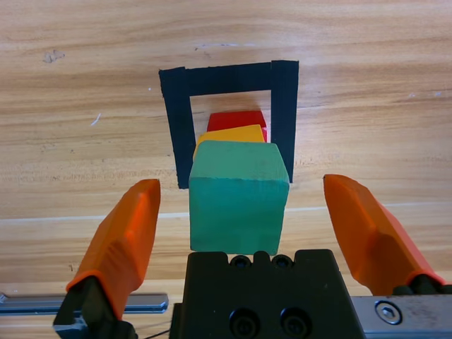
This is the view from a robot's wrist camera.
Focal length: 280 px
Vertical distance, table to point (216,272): 16.1cm.
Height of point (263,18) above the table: 0.0cm.
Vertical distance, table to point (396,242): 14.6cm.
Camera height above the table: 21.4cm.
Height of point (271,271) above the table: 16.0cm.
